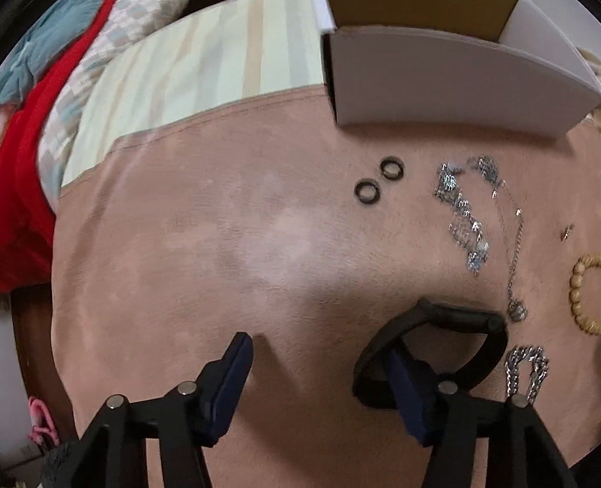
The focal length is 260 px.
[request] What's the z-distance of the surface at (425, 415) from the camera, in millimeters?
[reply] 58 mm
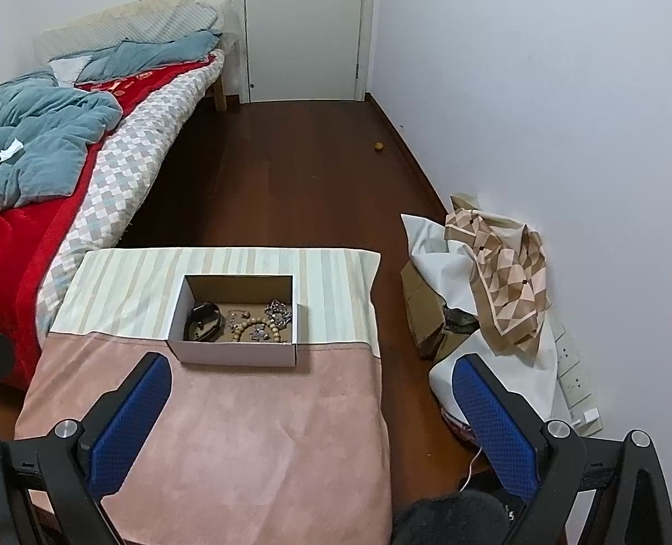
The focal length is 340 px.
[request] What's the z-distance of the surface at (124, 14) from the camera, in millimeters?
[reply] 1417 mm
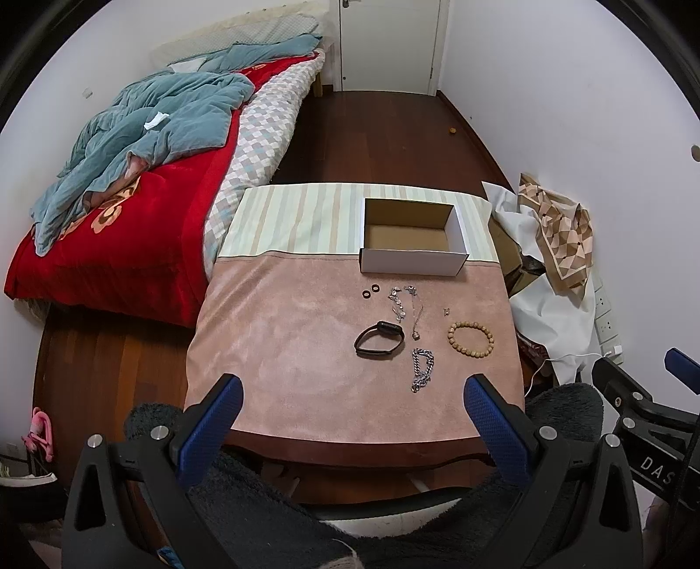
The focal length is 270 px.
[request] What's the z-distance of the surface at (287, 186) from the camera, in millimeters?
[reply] 589 mm
